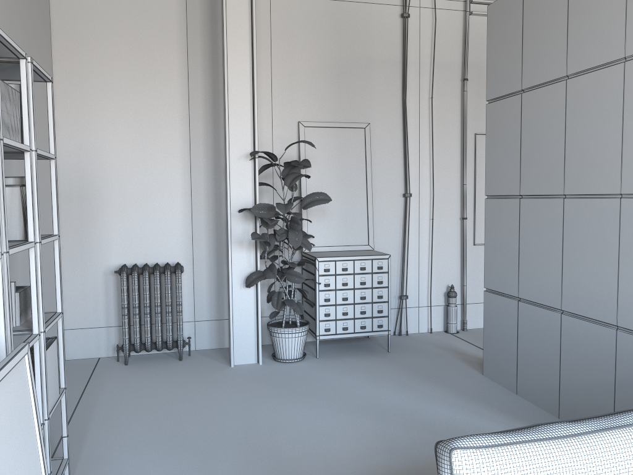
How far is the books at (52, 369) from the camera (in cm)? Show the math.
Edge pixels: (49, 337), (52, 408)
Real size ≈ 36.1 cm
Apparent size = √((52 − 49)² + (408 − 337)²) = 71 px
Focal length ≈ 550 px
Distance from the camera = focal length × real size ÷ apparent size = 550 × 36.1 ÷ 71 = 279.6 cm
